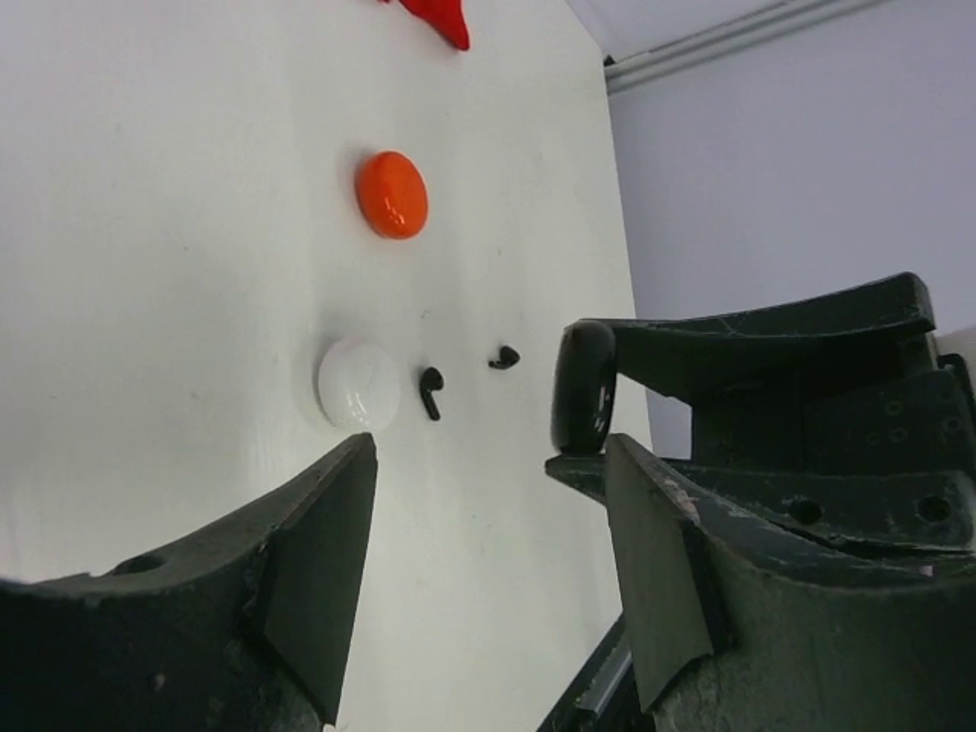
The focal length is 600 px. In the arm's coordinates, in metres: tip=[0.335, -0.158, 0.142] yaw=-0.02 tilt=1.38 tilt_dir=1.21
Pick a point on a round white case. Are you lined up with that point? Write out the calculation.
Round white case: pixel (360, 383)
Going straight down, the gripper lands at: (168, 477)
Error right in the picture ≈ 0.075 m
Error up in the picture ≈ 0.051 m
Picture right, in the arm's axes = (cos(yaw), sin(yaw)) = (cos(-0.02), sin(-0.02)) = (1.000, -0.020)
Picture up, in the arm's axes = (-sin(yaw), cos(yaw)) = (0.020, 1.000)
Move = error right × picture right + error up × picture up = 0.075 × (1.000, -0.020) + 0.051 × (0.020, 1.000) = (0.076, 0.049) m
Target = tip + move = (0.335, -0.158) + (0.076, 0.049) = (0.411, -0.109) m
Length of the move = √(0.076² + 0.049²) = 0.090 m
Lined up (within 0.02 m)? 0.090 ≥ 0.02, so no
